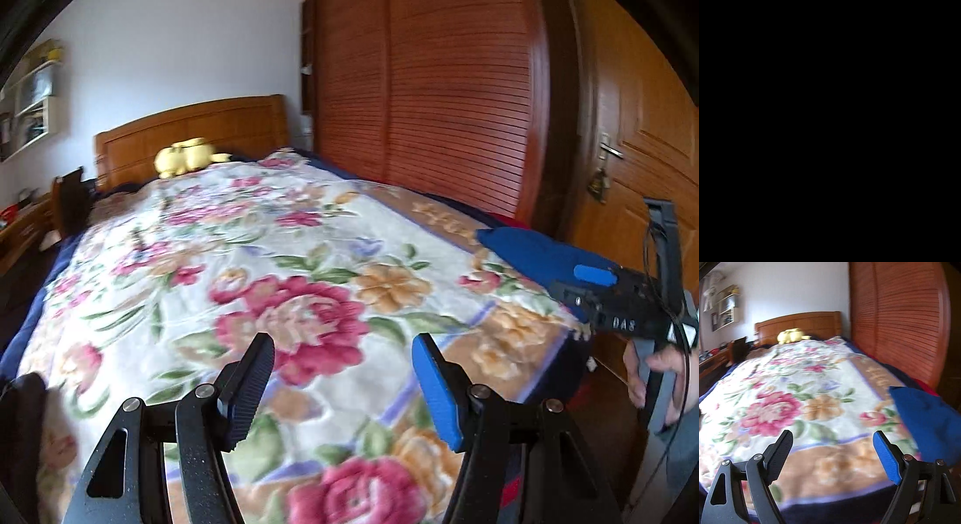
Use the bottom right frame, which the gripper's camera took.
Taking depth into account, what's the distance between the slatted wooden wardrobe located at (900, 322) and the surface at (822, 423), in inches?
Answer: roughly 26.9 inches
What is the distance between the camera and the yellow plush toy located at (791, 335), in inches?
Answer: roughly 60.5 inches
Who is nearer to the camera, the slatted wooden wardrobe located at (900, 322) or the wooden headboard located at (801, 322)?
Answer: the slatted wooden wardrobe
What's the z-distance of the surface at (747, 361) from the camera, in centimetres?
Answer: roughly 89.1 centimetres
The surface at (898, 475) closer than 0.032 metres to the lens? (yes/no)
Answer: no
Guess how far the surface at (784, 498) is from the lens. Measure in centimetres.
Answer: roughly 13.8 centimetres
